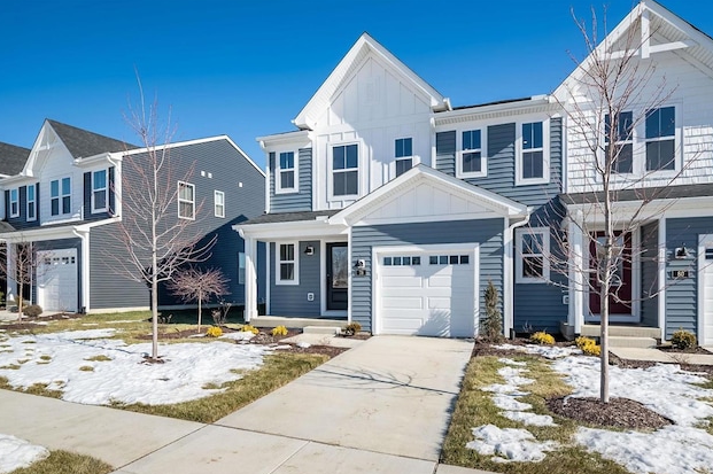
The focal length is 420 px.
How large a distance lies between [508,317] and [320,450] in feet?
23.3

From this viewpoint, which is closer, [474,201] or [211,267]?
[474,201]

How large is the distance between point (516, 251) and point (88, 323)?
13785 mm

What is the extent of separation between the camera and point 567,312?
10693 mm

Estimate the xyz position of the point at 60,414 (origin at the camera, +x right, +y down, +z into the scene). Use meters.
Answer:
(-3.74, 2.25, 5.25)

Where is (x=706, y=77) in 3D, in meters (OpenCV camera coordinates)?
(8.73, -3.98, 10.51)

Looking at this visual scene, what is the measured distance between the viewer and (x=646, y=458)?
3822 millimetres

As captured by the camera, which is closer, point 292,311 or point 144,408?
point 144,408

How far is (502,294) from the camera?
10.1 meters

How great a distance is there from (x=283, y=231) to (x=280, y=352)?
496 centimetres

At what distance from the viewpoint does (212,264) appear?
68.7 ft

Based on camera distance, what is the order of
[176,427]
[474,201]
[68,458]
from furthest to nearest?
[474,201] → [176,427] → [68,458]

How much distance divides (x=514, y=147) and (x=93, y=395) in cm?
1105

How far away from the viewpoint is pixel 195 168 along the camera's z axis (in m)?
20.1

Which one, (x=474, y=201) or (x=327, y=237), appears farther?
(x=327, y=237)

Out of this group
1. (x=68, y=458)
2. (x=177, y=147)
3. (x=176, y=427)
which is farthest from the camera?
(x=177, y=147)

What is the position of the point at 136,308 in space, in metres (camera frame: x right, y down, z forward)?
(-9.49, 3.06, 17.96)

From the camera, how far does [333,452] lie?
414 cm

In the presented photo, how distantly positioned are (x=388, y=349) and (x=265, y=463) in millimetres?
5372

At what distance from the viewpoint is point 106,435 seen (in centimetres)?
457

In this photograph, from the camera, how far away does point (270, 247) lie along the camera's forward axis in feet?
46.1

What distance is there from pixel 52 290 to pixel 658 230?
70.6 feet

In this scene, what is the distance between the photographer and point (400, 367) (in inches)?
296
